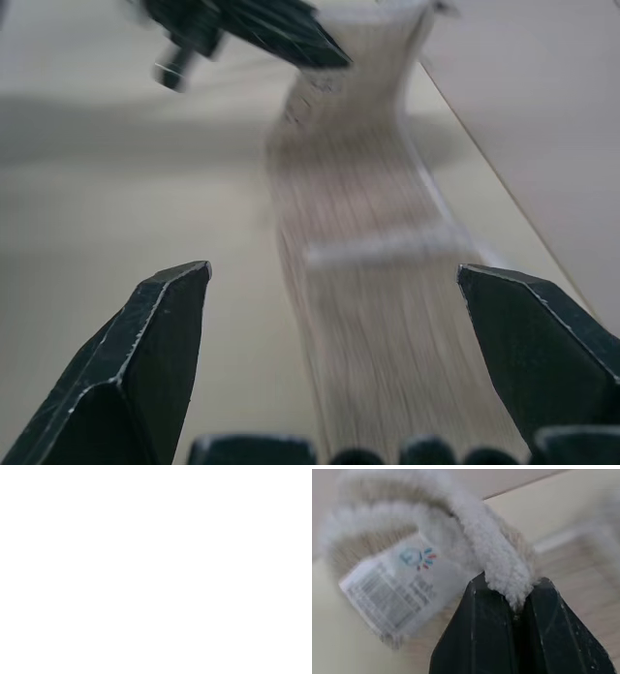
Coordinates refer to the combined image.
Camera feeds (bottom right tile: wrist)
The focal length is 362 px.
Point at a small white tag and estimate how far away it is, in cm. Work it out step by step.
Location: (397, 587)
Edges: (378, 554), (431, 616)
Apparent size = √((431 − 378)² + (616 − 554)²) = 82 px
Actual size ≈ 2.7 cm
Depth = focal length × actual size ÷ apparent size = 362 × 2.7 ÷ 82 = 11.9 cm
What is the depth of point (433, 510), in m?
0.109
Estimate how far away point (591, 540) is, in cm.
21.4
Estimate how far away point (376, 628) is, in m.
0.123
